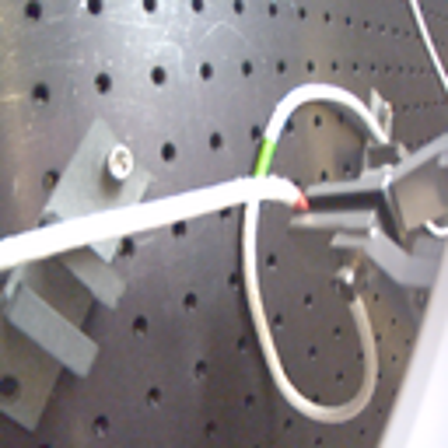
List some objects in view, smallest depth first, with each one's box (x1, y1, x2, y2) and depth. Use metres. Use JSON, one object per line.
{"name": "gray metal bracket", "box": [0, 119, 150, 430], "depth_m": 0.096}
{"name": "silver screw", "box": [108, 144, 133, 182], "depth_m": 0.130}
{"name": "white cable", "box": [242, 203, 378, 424], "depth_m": 0.166}
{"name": "white cable", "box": [266, 84, 388, 144], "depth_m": 0.206}
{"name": "gray metal bracket", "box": [364, 144, 410, 175], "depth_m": 0.226}
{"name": "gray metal bracket", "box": [371, 88, 392, 136], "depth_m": 0.244}

